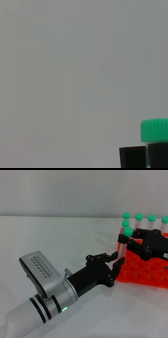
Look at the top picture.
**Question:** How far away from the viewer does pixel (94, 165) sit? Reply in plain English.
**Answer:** Pixel (94, 165) sits about 60.8 cm away.

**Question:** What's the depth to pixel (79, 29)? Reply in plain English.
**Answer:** 59.5 cm from the camera.

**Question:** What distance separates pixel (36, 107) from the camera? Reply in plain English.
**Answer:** Estimated at 52.2 cm.

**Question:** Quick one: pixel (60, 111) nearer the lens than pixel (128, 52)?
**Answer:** Yes

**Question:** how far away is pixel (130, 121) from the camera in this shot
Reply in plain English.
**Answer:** Close to 68.5 cm.

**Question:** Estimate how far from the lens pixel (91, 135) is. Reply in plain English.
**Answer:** I'd estimate 60.7 cm.

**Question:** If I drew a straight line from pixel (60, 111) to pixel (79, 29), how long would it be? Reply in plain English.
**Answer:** Looks like 13.8 cm.

